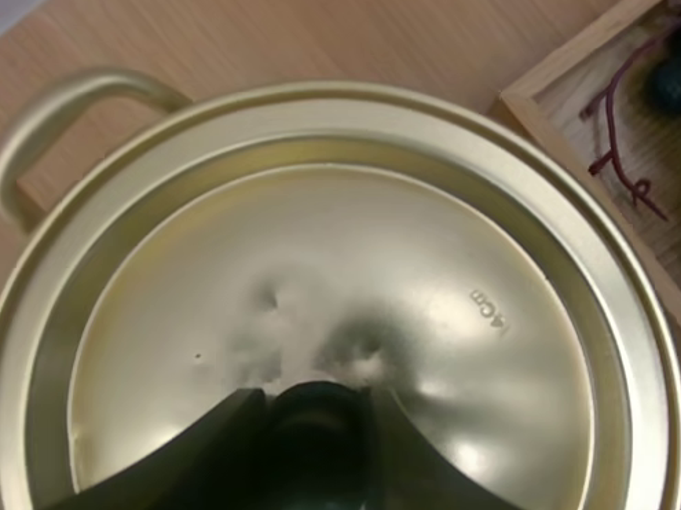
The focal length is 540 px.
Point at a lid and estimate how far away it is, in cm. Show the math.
Position in the image: (348, 234)
Edges: (10, 283), (676, 370)
Size in pixels = √((676 − 10)² + (370 − 283)²) = 672 px
Physical size ≈ 17.0 cm
Distance = focal length × physical size / size in pixels = 540 × 17.0 / 672 = 13.7 cm
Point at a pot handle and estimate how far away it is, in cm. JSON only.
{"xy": [43, 121], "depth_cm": 12.1}
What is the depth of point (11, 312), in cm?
13.5
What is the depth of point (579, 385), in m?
0.140
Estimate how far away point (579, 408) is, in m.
0.140
